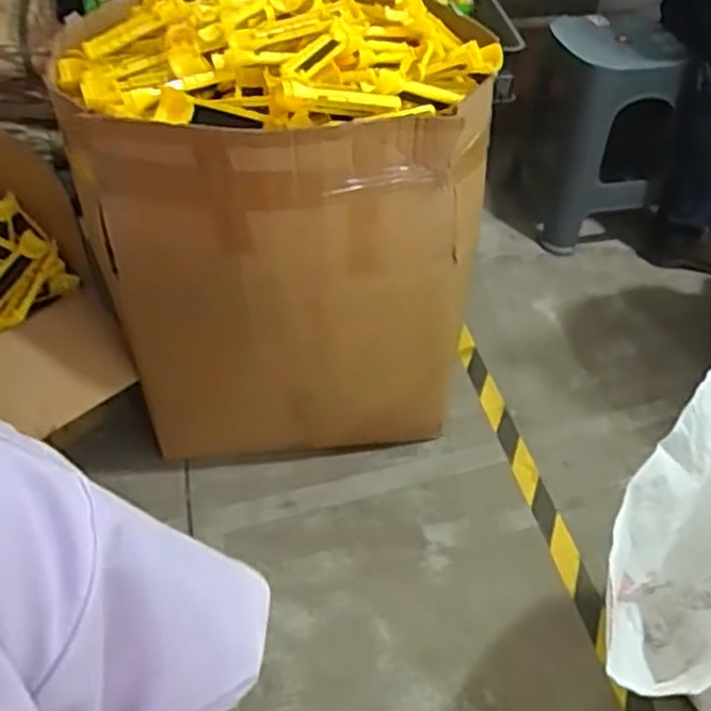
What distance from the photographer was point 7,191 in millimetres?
1358

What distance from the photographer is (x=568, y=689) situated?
3.676 ft

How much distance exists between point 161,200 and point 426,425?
64.0 cm

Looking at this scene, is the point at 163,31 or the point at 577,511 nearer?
the point at 163,31

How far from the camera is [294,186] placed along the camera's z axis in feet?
3.224

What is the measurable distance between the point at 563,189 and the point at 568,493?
86.3 cm

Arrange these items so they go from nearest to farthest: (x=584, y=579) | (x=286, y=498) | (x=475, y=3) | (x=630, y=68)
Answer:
(x=584, y=579)
(x=286, y=498)
(x=630, y=68)
(x=475, y=3)

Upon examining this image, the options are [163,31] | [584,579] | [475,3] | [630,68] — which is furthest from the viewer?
[475,3]

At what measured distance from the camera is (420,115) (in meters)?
0.955

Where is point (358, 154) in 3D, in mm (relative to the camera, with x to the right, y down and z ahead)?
(5, -267, 953)

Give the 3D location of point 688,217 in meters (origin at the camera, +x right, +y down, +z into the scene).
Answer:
(0.844, -0.344, 1.749)

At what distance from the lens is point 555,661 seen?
3.760ft

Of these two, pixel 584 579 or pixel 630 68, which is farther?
pixel 630 68

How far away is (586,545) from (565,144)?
1038mm

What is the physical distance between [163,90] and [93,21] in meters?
0.359

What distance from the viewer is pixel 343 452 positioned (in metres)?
1.437

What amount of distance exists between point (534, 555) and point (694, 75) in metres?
1.138

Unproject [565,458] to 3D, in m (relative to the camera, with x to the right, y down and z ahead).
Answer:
(0.407, 0.198, 1.414)

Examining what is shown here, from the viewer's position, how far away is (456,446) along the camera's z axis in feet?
4.687

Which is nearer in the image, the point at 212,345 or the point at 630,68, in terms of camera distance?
the point at 212,345

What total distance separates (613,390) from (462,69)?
0.794 meters

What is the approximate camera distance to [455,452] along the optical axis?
1.422 meters

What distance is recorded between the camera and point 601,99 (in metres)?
1.671
